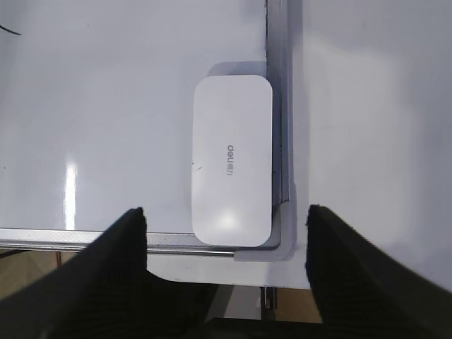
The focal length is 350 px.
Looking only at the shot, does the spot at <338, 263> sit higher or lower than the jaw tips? The spot at <338, 263> is lower in the shot.
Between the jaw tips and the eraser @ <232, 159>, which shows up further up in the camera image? In the camera image, the eraser @ <232, 159> appears further up.
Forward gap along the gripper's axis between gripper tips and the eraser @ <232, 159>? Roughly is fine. 0.14 metres along the approach axis.
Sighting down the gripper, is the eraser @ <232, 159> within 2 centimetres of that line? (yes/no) no
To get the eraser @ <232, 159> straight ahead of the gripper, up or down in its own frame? Move down.
